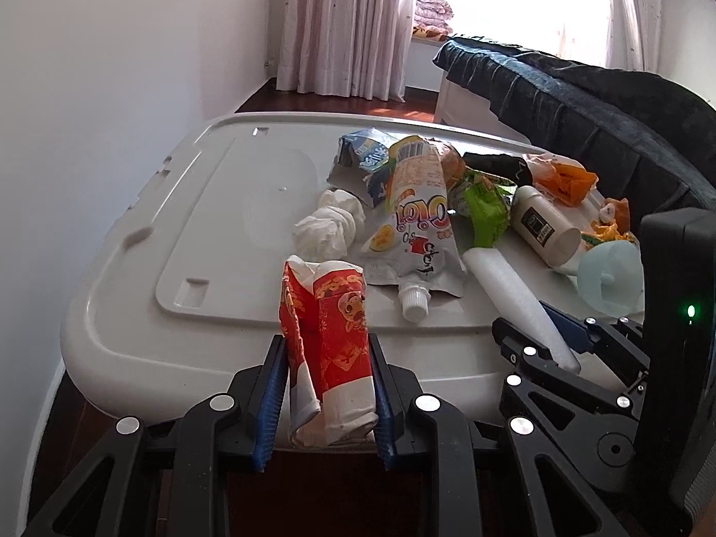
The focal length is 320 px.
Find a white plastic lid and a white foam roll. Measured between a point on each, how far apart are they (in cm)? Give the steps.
White plastic lid: at (414, 295), depth ~ 18.8 cm
White foam roll: at (516, 303), depth ~ 17.3 cm
Offset in the image plane ~ 6.7 cm
Depth offset = 18.8 - 17.3 = 1.5 cm
Total distance = sqrt(offset in the image plane**2 + depth offset**2) = sqrt(6.7**2 + 1.5**2) = 6.9 cm
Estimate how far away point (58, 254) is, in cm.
39.2
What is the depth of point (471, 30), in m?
1.55
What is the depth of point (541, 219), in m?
0.23
